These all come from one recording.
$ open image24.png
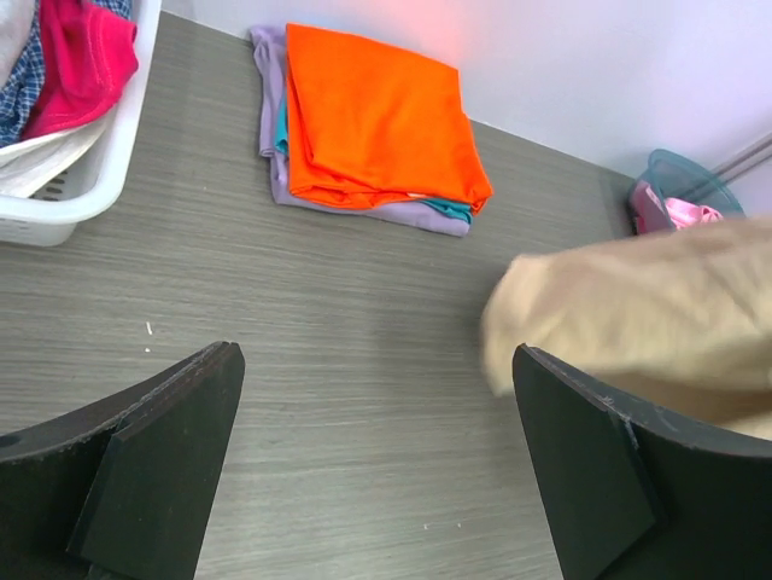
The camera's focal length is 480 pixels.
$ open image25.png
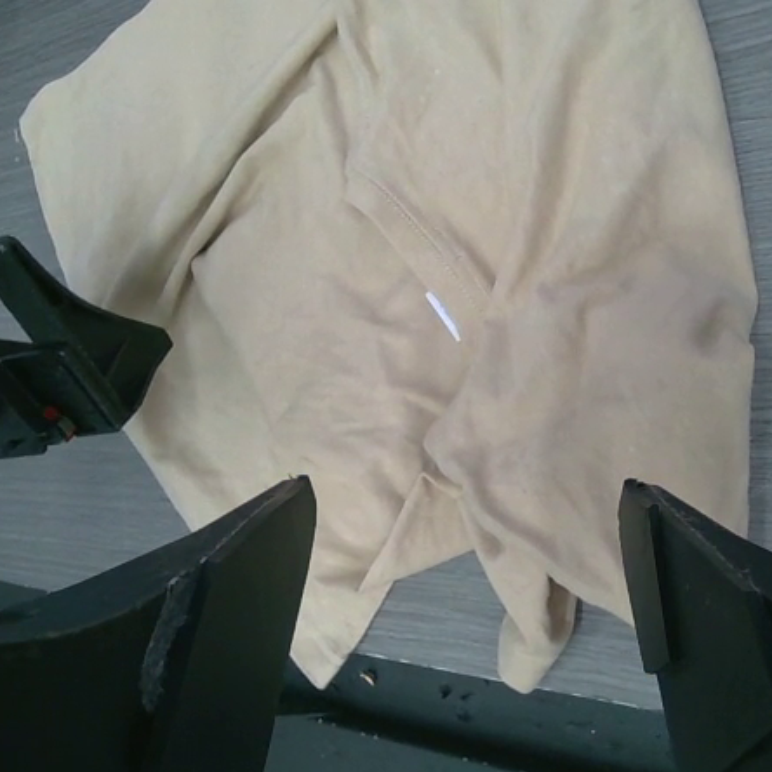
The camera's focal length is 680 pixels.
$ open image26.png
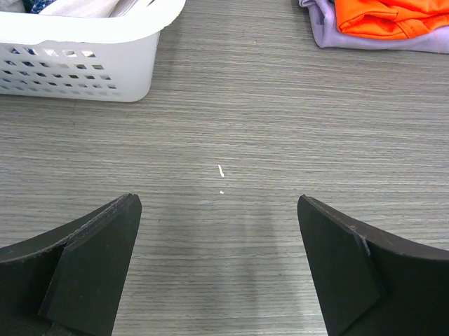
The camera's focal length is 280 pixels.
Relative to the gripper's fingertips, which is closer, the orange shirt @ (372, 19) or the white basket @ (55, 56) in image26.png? The white basket
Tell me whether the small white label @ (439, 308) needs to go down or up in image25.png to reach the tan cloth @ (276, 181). Up
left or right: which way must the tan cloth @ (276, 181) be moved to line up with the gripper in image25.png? Right
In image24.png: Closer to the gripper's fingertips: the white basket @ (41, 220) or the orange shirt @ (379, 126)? The white basket
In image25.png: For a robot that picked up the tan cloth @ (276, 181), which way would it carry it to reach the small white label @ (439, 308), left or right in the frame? Right
